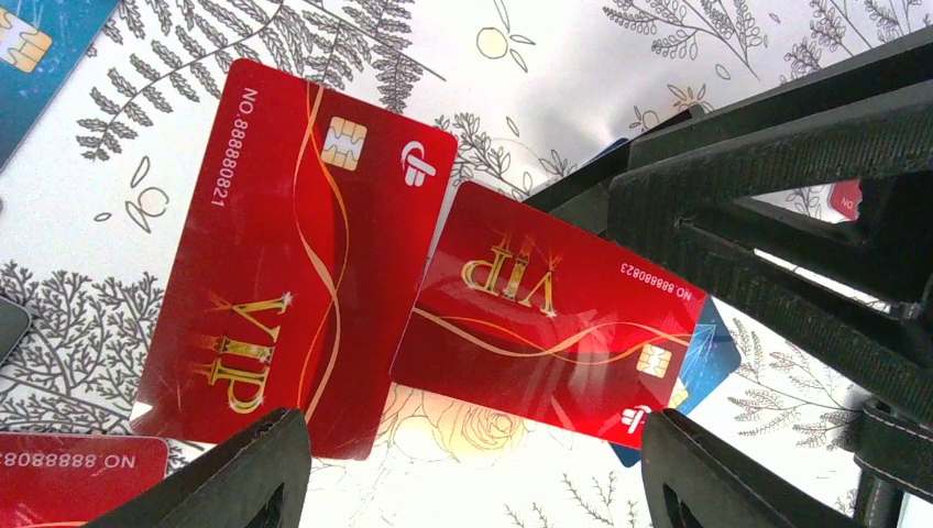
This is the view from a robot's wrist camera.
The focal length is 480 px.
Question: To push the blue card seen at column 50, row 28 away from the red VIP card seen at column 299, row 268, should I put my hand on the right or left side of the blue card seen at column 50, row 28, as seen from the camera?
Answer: right

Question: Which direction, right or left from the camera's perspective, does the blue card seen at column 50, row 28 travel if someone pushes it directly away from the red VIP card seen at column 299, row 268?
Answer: left

